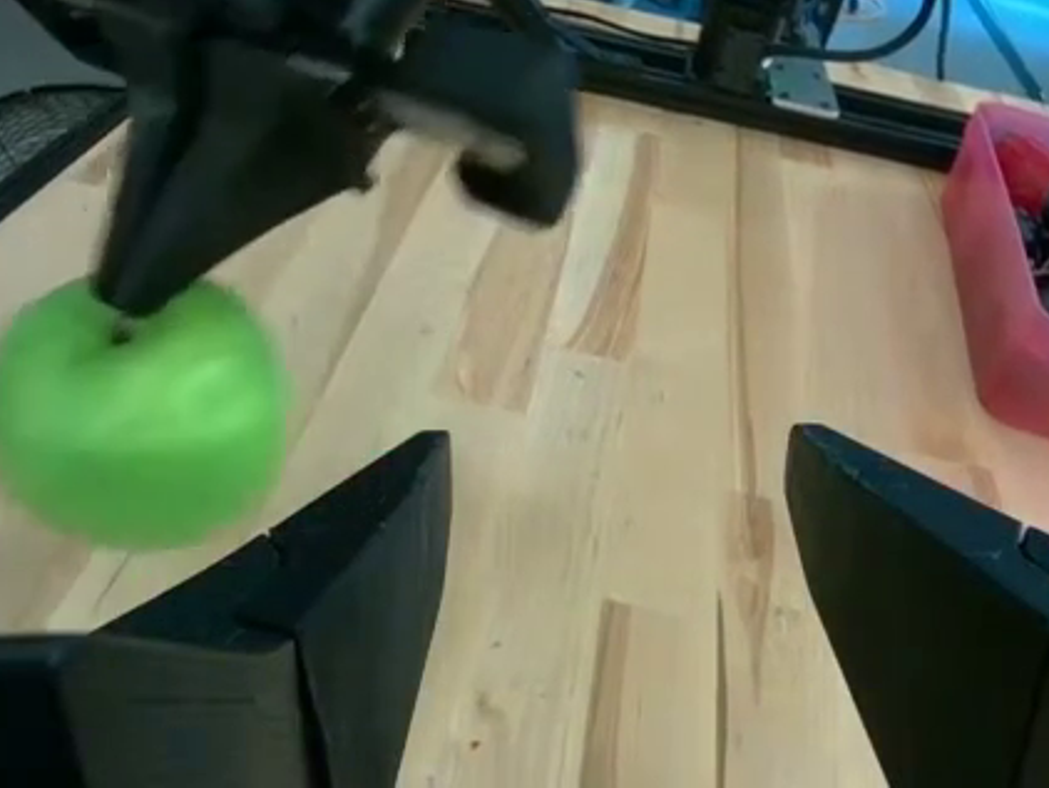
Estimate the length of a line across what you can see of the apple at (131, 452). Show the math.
Real size ≈ 6.1 cm
Edge pixels: (130, 550), (134, 319)
Size in the image = sqrt((134 - 130)^2 + (550 - 319)^2) = 231 px
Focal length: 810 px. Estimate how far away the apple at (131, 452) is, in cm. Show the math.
Depth = focal length * real size / size in the image = 810 * 6.1 / 231 = 21.4 cm
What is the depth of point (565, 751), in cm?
25.7
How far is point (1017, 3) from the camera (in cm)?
392.0
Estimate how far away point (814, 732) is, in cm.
27.4
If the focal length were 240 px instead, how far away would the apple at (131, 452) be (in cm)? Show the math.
Depth = focal length * real size / size in the image = 240 * 6.1 / 231 = 6.3 cm
